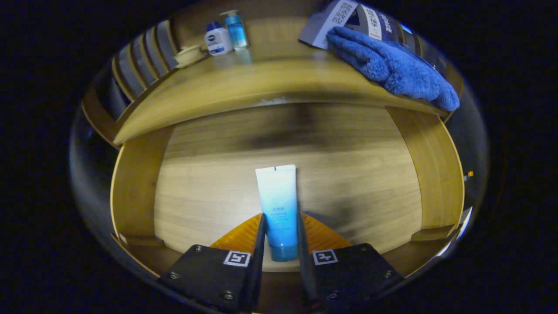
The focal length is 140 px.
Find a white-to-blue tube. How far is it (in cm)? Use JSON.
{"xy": [277, 204], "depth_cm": 14.0}
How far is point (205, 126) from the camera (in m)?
0.251
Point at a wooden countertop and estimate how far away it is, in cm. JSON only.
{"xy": [261, 83], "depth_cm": 10.5}
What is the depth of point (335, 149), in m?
0.208
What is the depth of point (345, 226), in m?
0.156
